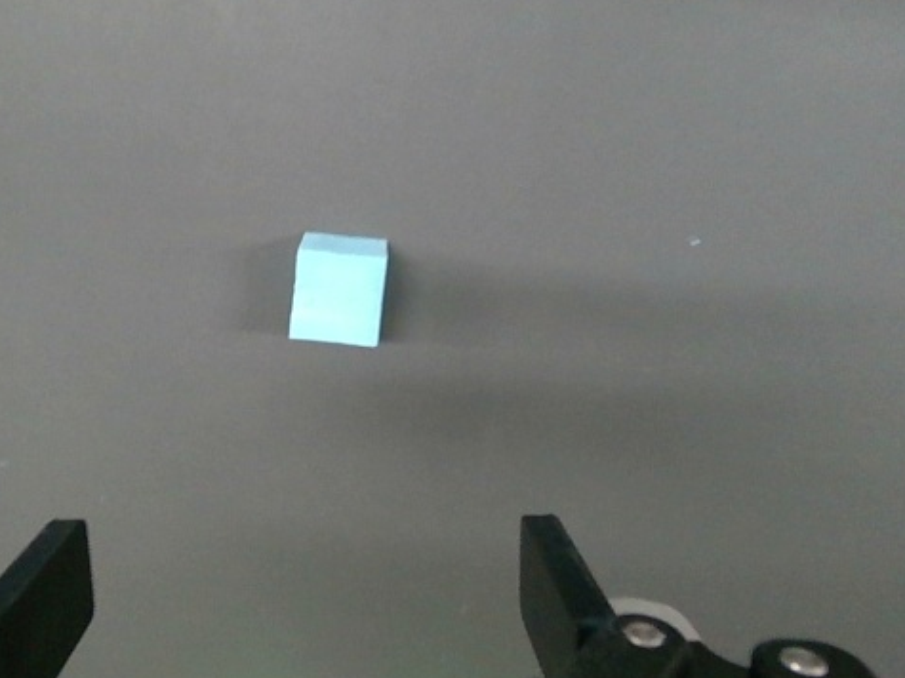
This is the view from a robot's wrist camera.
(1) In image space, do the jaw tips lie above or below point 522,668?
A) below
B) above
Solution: B)
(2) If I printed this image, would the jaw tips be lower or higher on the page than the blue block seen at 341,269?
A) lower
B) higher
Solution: A)
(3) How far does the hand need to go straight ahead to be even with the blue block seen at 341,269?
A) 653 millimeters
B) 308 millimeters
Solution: B)
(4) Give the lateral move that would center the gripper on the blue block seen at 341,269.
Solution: 2 millimeters to the right.
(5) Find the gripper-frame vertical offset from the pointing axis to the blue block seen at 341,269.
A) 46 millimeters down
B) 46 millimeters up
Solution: B)
